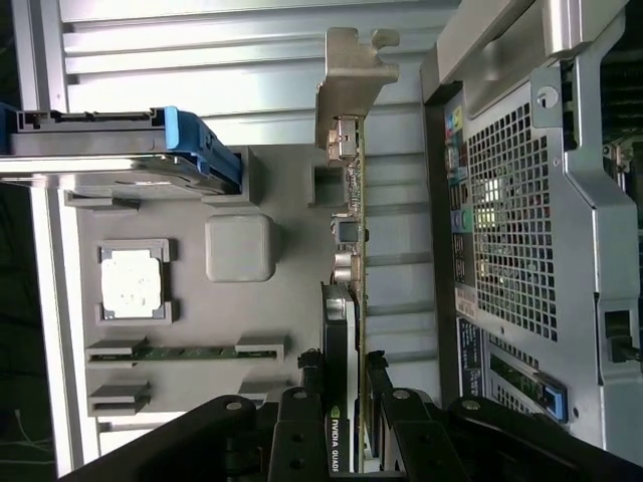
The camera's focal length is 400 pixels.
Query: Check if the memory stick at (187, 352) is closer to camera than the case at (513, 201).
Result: No
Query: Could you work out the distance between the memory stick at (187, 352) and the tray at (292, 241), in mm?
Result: Around 115 millimeters
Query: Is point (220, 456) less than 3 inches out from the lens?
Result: No
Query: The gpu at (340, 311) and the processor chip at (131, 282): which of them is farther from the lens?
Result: The processor chip
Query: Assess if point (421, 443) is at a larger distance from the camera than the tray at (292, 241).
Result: No
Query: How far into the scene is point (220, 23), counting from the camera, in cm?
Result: Around 30.7 centimeters
